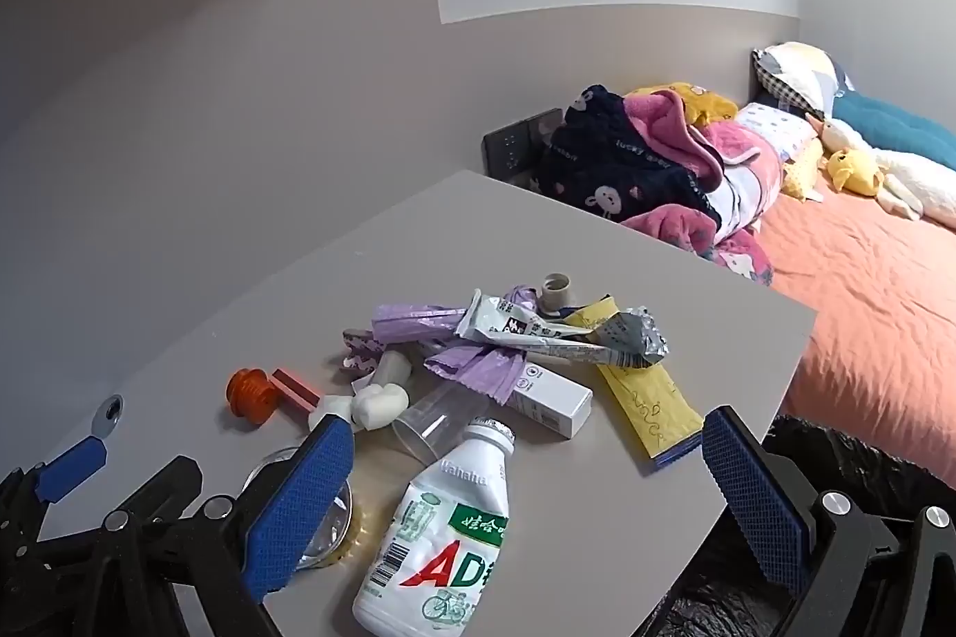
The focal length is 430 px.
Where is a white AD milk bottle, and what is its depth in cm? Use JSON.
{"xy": [417, 600], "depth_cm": 16.3}
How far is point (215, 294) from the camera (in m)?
0.39
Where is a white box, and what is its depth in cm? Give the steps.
Position in the image: (548, 397)
Edges: (540, 423), (563, 376)
Size in pixels = √((563 − 540)² + (423 − 376)²) = 52 px
Physical size ≈ 3.4 cm
Distance from the camera = focal length × physical size / size in pixels = 430 × 3.4 / 52 = 28.1 cm
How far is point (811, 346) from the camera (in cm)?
65.3
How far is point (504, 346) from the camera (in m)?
0.28
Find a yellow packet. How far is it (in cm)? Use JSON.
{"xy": [648, 394], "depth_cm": 27.1}
